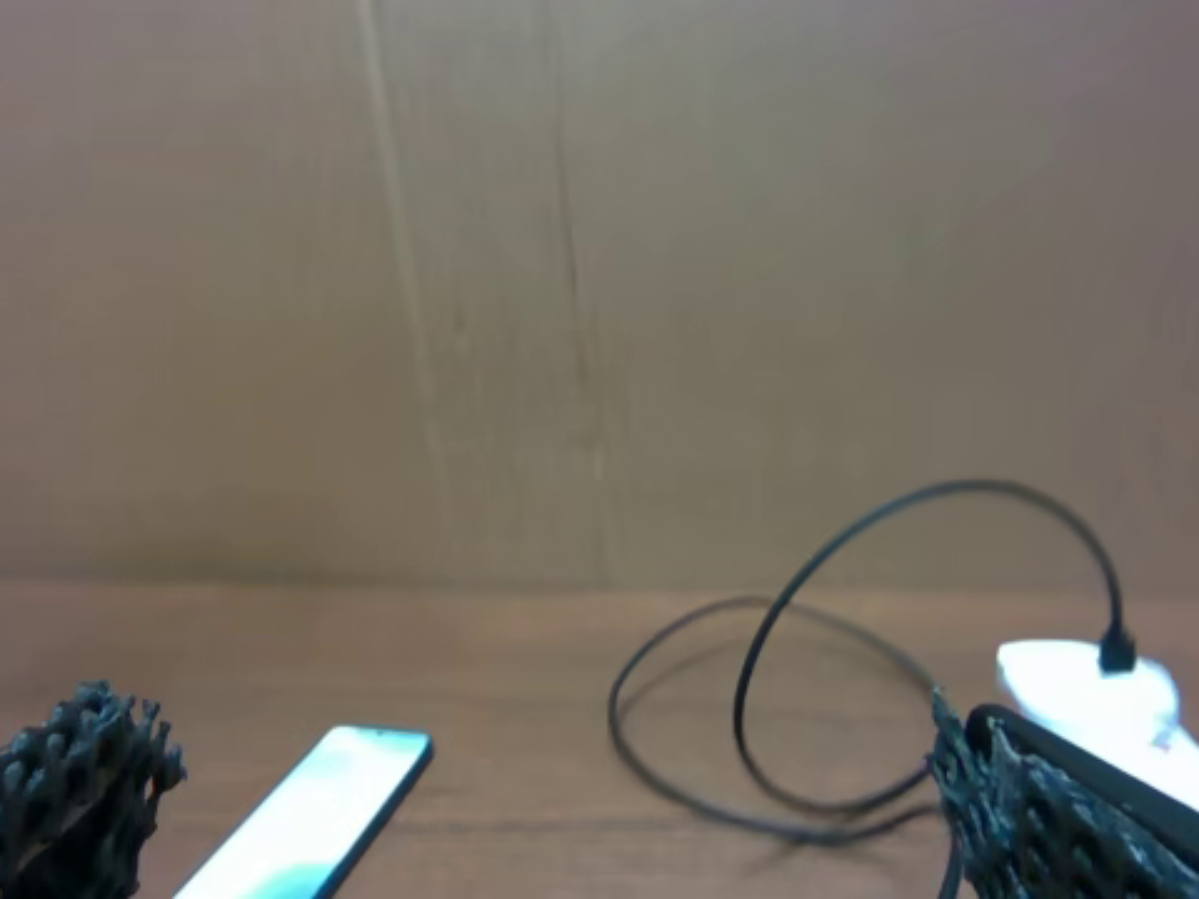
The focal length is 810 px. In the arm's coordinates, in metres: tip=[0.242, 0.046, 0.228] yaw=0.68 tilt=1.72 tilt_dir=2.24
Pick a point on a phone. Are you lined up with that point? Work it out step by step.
Phone: at (286, 860)
Going straight down, the gripper lands: below the picture
Gap right in the picture ≈ -0.173 m
Gap up in the picture ≈ 0.249 m
Picture right, in the arm's axes = (cos(yaw), sin(yaw)) = (cos(0.68), sin(0.68)) = (0.778, 0.629)
Picture up, in the arm's axes = (-sin(yaw), cos(yaw)) = (-0.629, 0.778)
Move = gap right × picture right + gap up × picture up = -0.173 × (0.778, 0.629) + 0.249 × (-0.629, 0.778) = (-0.291, 0.085) m
New position = tip + move = (0.242, 0.046) + (-0.291, 0.085) = (-0.049, 0.131) m
Distance to move = √((-0.291)² + 0.085²) = 0.303 m
Lined up (within 0.02 m)? 0.303 ≥ 0.02, so no
